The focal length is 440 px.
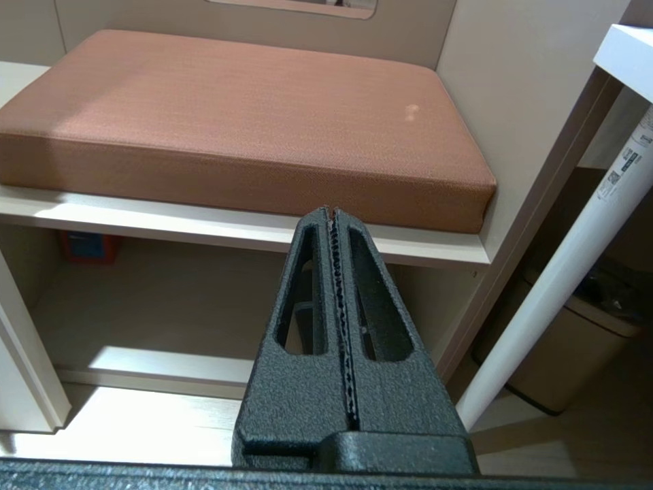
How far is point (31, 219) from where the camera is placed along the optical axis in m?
0.54

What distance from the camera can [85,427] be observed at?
745 mm

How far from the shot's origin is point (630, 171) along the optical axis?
0.43 metres

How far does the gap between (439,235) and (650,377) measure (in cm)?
78.2

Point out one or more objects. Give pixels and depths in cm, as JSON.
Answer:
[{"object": "bin", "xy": [571, 354], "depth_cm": 81.0}]

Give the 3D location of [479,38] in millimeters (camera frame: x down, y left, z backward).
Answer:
(-327, -240, -717)

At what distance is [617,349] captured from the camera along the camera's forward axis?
780mm

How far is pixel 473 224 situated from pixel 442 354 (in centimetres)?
23.1

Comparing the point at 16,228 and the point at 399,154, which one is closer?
the point at 399,154

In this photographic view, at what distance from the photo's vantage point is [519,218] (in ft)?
1.82

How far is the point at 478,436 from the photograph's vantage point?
87.4 cm

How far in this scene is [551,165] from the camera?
50.9 centimetres

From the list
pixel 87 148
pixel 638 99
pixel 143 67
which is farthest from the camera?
pixel 143 67

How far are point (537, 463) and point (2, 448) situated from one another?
962mm

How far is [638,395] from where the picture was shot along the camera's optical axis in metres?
1.02

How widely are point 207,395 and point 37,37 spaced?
799 millimetres

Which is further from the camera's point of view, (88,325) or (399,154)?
(88,325)

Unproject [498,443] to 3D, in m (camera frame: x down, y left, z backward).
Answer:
(0.382, -0.327, -0.869)
